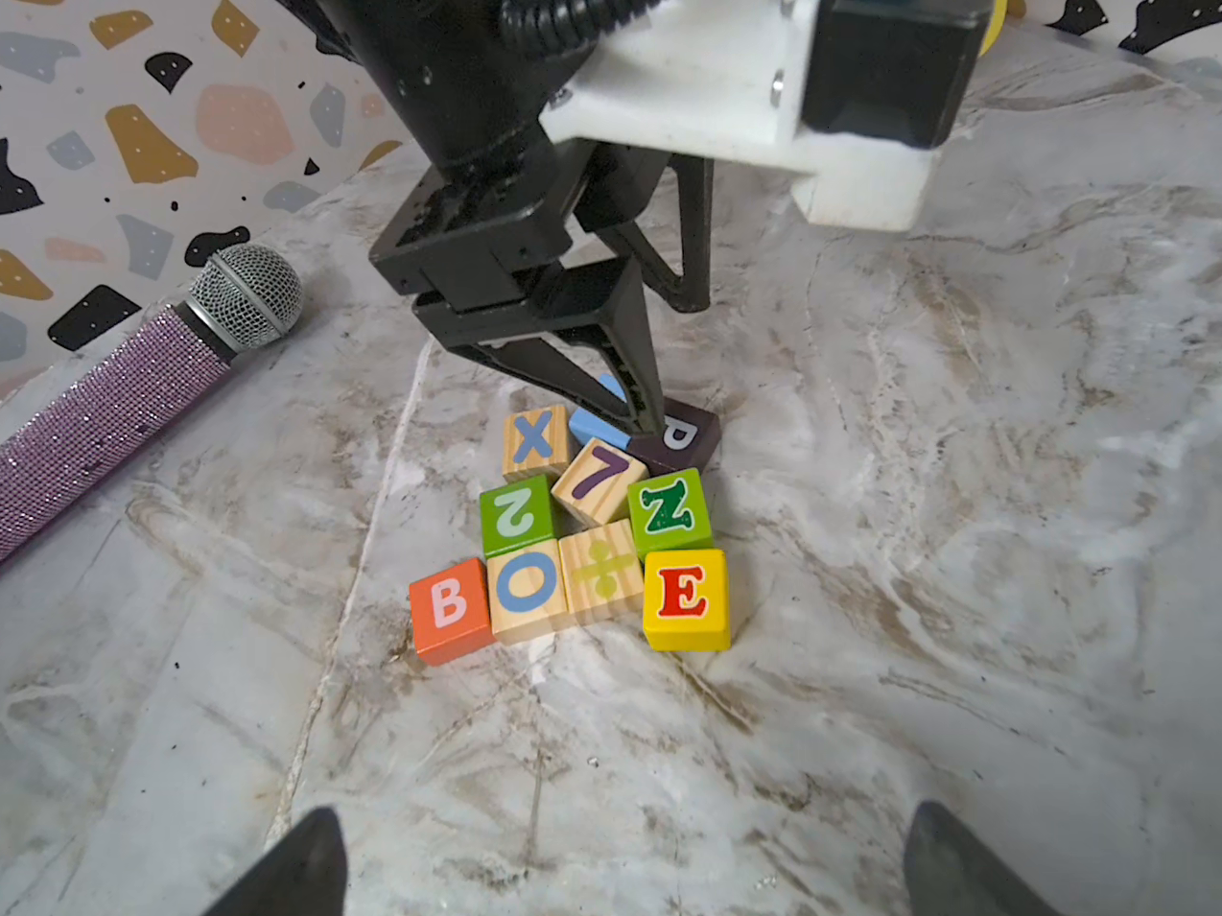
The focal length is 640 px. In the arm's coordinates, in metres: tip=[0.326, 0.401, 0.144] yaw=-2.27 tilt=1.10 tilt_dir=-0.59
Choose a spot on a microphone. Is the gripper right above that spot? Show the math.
Microphone: pixel (240, 305)
Where the gripper would land: (711, 909)
Gap right in the image ≈ -0.228 m
Gap up in the image ≈ 0.248 m
Image right, in the arm's axes = (cos(yaw), sin(yaw)) = (cos(-2.27), sin(-2.27)) = (-0.644, -0.765)
Image up, in the arm's axes = (-sin(yaw), cos(yaw)) = (0.765, -0.644)
Move = gap right × image right + gap up × image up = -0.228 × (-0.644, -0.765) + 0.248 × (0.765, -0.644) = (0.337, 0.015) m
Target = tip + move = (0.326, 0.401) + (0.337, 0.015) = (0.663, 0.416) m
Length of the move = √(0.337² + 0.015²) = 0.337 m
Lined up (within 0.02 m)? 0.337 ≥ 0.02, so no
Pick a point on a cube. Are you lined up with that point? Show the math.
Cube: pixel (515, 509)
Where the gripper would land: (711, 909)
Gap right in the image ≈ -0.069 m
Gap up in the image ≈ 0.126 m
Image right, in the arm's axes = (cos(yaw), sin(yaw)) = (cos(-2.27), sin(-2.27)) = (-0.644, -0.765)
Image up, in the arm's axes = (-sin(yaw), cos(yaw)) = (0.765, -0.644)
Move = gap right × image right + gap up × image up = -0.069 × (-0.644, -0.765) + 0.126 × (0.765, -0.644) = (0.141, -0.028) m
Target = tip + move = (0.326, 0.401) + (0.141, -0.028) = (0.467, 0.373) m
Length of the move = √(0.141² + (-0.028)²) = 0.144 m
Lined up (within 0.02 m)? 0.144 ≥ 0.02, so no
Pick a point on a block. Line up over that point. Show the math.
Block: pixel (687, 577)
Where the gripper would land: (711, 909)
Gap right in the image ≈ -0.001 m
Gap up in the image ≈ 0.089 m
Image right, in the arm's axes = (cos(yaw), sin(yaw)) = (cos(-2.27), sin(-2.27)) = (-0.644, -0.765)
Image up, in the arm's axes = (-sin(yaw), cos(yaw)) = (0.765, -0.644)
Move = gap right × image right + gap up × image up = -0.001 × (-0.644, -0.765) + 0.089 × (0.765, -0.644) = (0.069, -0.057) m
Target = tip + move = (0.326, 0.401) + (0.069, -0.057) = (0.395, 0.344) m
Length of the move = √(0.069² + (-0.057)²) = 0.089 m
Already lined up (within 0.02 m)? 0.089 ≥ 0.02, so no
